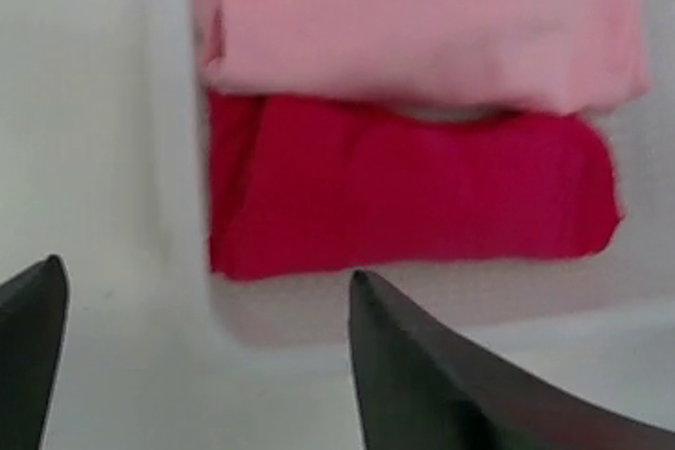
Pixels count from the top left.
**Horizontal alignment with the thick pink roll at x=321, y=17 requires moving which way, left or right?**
right

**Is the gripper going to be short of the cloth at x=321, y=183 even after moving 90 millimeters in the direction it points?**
yes

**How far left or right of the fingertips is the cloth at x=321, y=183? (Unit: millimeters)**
47 to the right

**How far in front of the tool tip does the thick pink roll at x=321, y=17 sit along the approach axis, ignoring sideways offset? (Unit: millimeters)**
224

